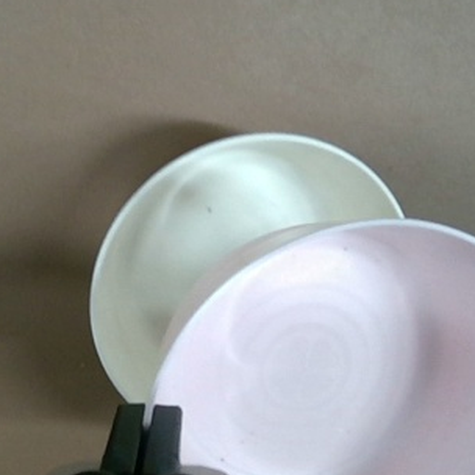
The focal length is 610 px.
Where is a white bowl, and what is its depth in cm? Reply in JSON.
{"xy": [238, 189], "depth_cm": 23.3}
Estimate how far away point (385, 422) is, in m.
0.201
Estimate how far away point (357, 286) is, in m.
0.194
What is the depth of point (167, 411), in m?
0.157
